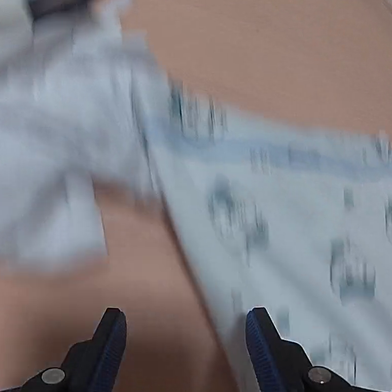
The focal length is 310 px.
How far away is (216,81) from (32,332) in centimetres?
20.0

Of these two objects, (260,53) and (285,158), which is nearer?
(285,158)

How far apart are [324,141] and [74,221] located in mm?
197

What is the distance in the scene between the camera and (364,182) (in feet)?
0.761

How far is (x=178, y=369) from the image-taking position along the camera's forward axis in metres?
0.130

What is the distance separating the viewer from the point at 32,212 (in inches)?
4.54

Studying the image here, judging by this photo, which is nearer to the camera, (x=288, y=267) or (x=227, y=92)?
(x=288, y=267)

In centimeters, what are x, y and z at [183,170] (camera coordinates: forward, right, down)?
(16.5, -0.7, -1.4)

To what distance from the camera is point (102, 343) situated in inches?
3.08

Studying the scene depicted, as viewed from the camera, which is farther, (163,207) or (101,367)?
(163,207)

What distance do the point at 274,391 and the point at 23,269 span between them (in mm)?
116

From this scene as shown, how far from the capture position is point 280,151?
0.208 metres

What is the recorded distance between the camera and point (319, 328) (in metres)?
0.161

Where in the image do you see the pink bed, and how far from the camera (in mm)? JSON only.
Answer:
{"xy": [292, 31], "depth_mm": 313}

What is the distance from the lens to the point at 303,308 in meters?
0.163

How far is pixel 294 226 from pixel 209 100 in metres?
0.101

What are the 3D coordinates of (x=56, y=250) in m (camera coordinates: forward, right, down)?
(0.118, -0.058, 0.021)

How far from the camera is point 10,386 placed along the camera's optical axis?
0.328 ft

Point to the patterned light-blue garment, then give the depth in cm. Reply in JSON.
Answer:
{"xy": [317, 223], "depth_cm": 19.2}
